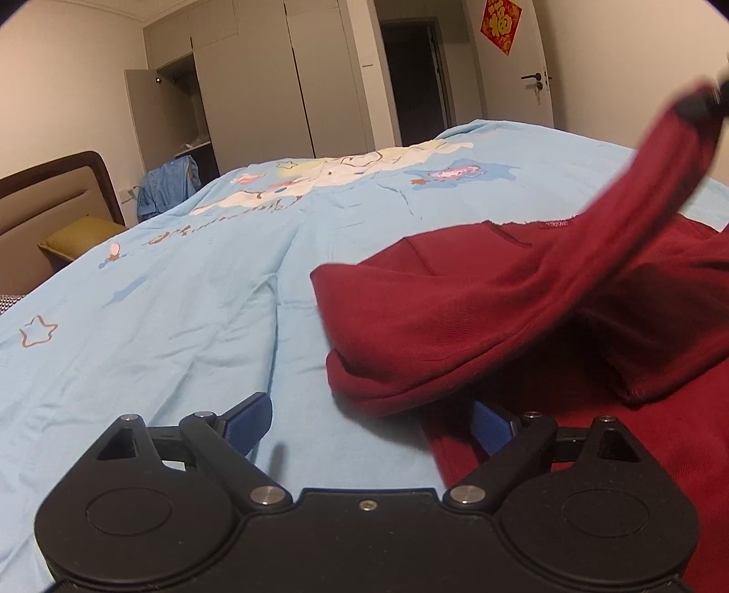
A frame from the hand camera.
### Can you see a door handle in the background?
Yes, a dark one.

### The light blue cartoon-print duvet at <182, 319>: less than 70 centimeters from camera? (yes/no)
yes

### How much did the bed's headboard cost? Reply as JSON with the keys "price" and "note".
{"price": null, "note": "The photo doesn't show what the headboard cost, so I can't tell."}

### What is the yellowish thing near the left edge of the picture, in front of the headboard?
It looks like a pillow or cushion.

